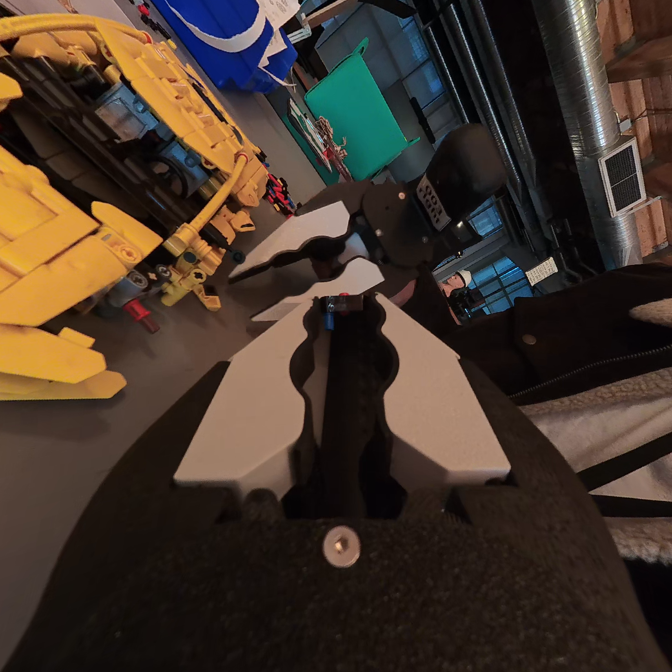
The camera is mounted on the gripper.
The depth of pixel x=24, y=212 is 9.4 cm.
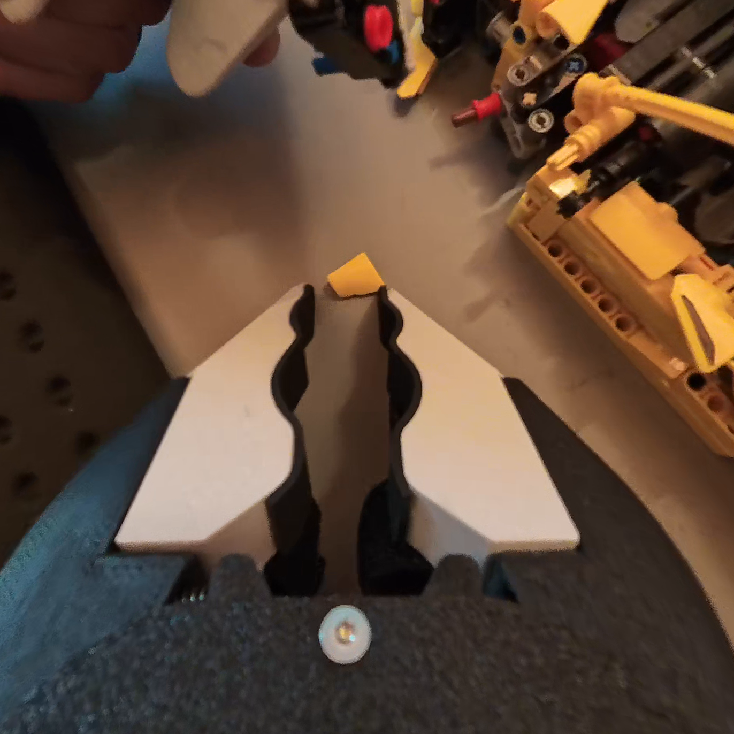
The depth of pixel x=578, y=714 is 4.7 cm.
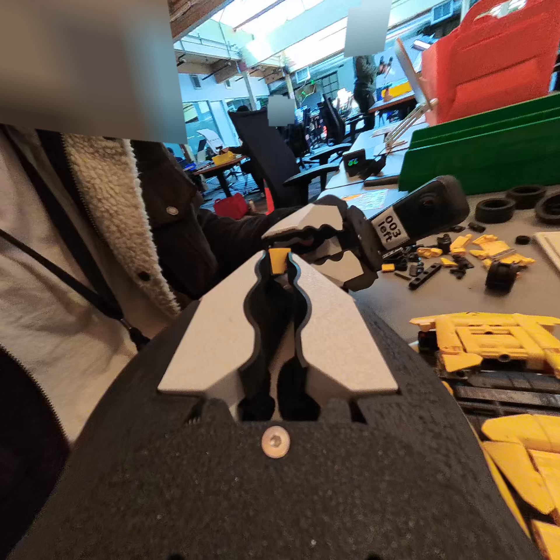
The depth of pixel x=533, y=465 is 9.6 cm.
